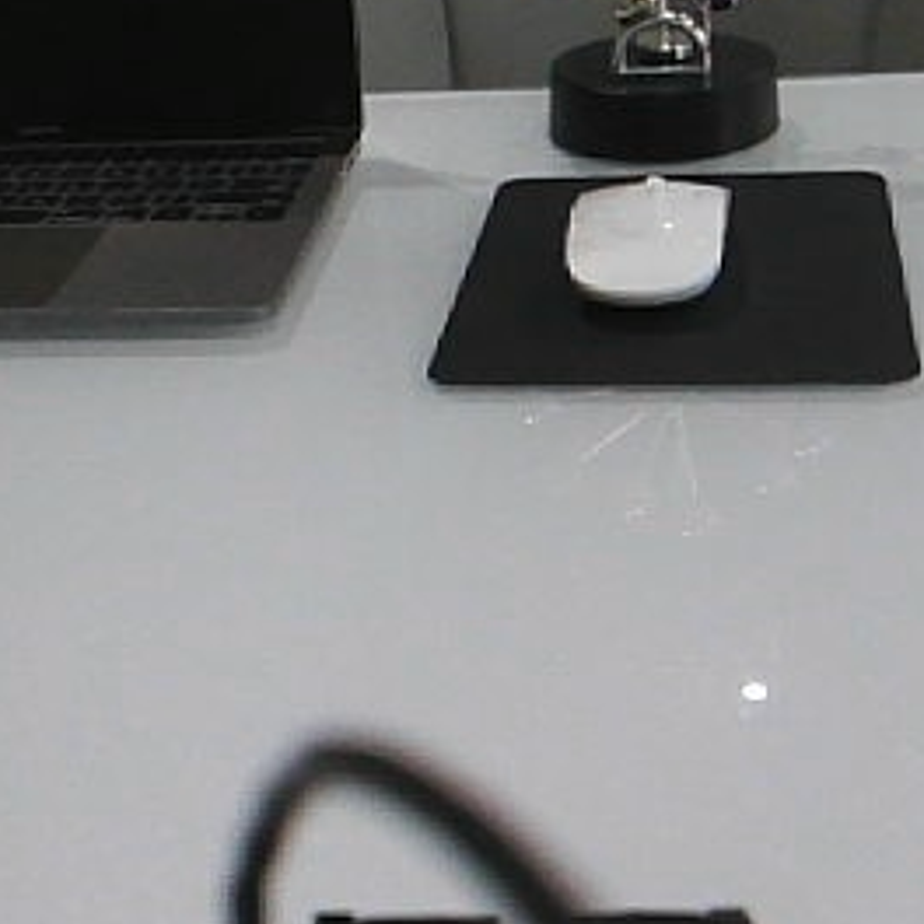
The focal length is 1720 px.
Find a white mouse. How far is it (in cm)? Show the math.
Pixel: (642, 236)
Edge pixels: (567, 230), (720, 251)
Size in the image = sqrt((720 - 567)**2 + (251 - 230)**2) = 154 px
True size ~ 5.8 cm
Depth = focal length * true size / size in the image = 1720 * 5.8 / 154 = 64.8 cm
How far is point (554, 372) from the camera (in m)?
0.579
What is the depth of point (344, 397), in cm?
57.7
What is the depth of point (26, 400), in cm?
58.8
